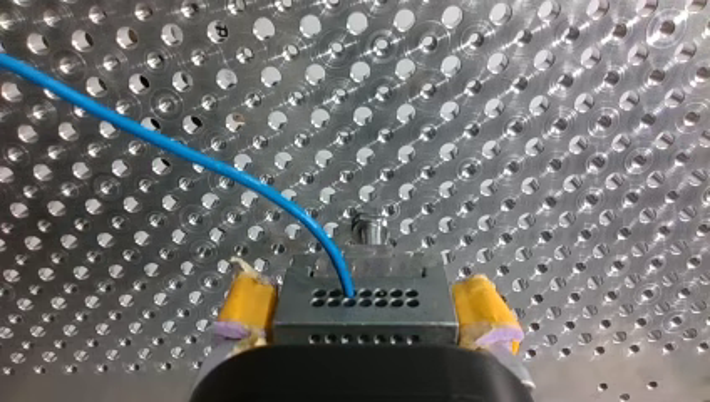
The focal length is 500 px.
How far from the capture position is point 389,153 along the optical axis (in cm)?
24.1

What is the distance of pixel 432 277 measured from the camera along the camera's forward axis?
12.2cm

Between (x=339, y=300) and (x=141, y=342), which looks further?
(x=141, y=342)

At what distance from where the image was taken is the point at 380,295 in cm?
11.6

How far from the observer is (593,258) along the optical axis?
0.874 feet

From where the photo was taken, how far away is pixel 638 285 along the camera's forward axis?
27.4 centimetres

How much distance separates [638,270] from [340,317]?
0.221m

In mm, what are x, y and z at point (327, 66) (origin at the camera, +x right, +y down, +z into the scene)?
(-13, -66, 222)

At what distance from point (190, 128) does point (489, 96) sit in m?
0.139

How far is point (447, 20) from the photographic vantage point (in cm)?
21.3

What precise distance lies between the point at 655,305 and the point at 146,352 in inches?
11.65

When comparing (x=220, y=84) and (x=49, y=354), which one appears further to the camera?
(x=49, y=354)

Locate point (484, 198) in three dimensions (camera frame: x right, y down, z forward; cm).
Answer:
(6.4, -0.8, 25.1)

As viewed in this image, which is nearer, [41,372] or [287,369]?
[287,369]

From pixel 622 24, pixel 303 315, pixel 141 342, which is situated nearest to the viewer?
pixel 303 315

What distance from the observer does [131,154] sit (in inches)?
9.61

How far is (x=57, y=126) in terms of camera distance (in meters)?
0.238

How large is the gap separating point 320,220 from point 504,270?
103 millimetres

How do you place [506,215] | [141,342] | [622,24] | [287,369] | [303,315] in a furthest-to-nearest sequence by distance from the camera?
[141,342] → [506,215] → [622,24] → [303,315] → [287,369]

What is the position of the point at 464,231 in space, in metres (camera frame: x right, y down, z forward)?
(0.056, 0.009, 0.260)

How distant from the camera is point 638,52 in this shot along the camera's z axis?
217 millimetres

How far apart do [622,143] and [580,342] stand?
4.77 inches

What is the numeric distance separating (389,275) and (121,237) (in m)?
0.195
